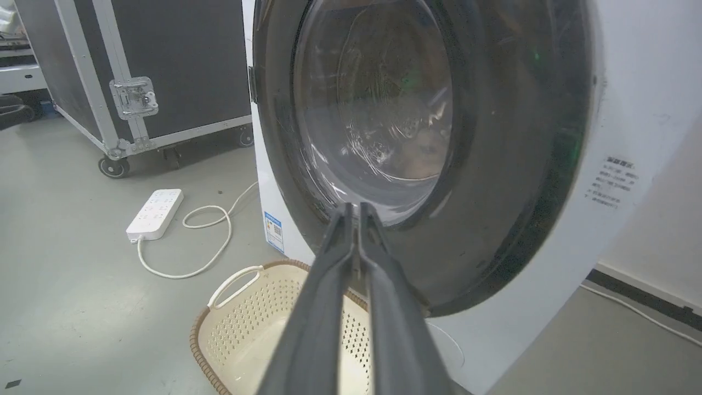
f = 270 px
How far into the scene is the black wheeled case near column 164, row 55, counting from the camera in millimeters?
Approximately 883 millimetres
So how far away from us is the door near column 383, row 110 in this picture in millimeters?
Approximately 406 millimetres
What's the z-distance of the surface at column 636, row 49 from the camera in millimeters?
Approximately 201 millimetres
